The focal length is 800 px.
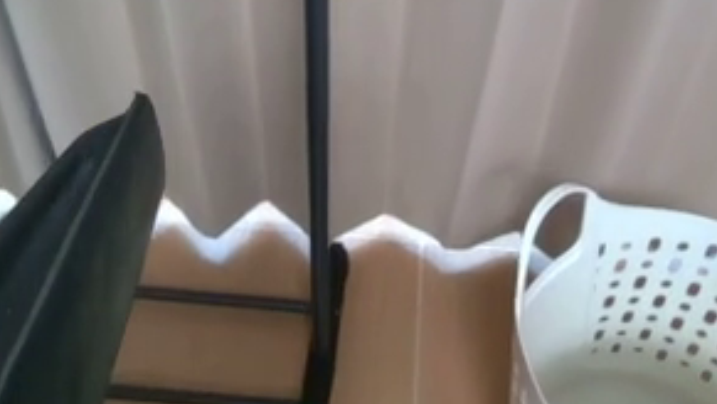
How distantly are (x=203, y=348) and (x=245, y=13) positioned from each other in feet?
1.606

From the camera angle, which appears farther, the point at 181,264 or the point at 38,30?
the point at 181,264

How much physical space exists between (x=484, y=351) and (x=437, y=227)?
21.0 cm

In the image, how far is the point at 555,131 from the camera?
113.1cm

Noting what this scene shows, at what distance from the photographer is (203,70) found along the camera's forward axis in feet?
3.479

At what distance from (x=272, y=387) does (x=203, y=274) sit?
9.31 inches

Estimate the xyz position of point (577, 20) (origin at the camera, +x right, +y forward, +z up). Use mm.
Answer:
(280, 988, 230)

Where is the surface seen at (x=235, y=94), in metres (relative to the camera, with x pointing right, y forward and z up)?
(-0.170, 1.133, 0.152)

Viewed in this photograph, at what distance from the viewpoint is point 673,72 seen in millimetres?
998

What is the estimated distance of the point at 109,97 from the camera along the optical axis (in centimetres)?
112.6

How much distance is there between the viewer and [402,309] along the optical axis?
49.26 inches

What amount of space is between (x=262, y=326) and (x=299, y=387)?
0.120 m

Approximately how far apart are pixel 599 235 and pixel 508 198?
31.3 centimetres

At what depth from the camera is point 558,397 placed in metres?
1.099

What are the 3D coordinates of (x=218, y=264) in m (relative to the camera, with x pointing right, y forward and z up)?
(-0.221, 1.302, -0.100)

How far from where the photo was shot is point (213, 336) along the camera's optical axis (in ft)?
3.957

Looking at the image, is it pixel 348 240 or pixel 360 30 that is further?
pixel 348 240

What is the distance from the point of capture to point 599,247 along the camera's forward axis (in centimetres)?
95.2

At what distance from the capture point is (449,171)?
1.183 m

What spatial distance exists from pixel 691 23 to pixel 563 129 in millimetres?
239
